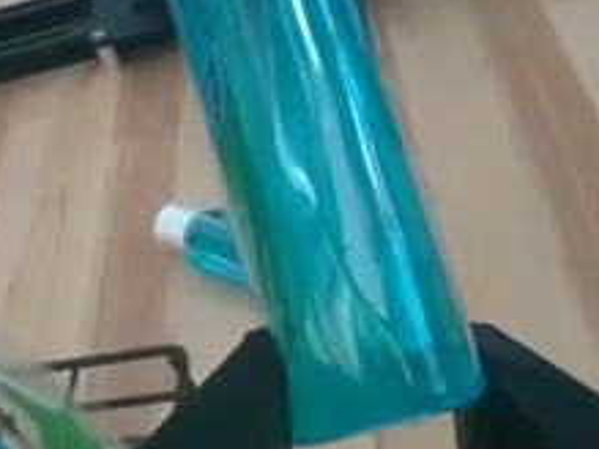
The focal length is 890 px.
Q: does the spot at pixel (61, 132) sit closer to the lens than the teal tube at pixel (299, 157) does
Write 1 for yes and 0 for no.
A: 0
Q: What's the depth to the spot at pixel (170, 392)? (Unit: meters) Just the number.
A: 0.379
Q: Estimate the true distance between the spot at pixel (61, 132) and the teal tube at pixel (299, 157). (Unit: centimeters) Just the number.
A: 48.5
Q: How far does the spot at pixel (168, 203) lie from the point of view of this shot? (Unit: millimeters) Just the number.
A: 471
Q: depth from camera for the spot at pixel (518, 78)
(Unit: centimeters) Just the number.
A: 47.0
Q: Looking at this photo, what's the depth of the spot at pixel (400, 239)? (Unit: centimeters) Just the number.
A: 8.3
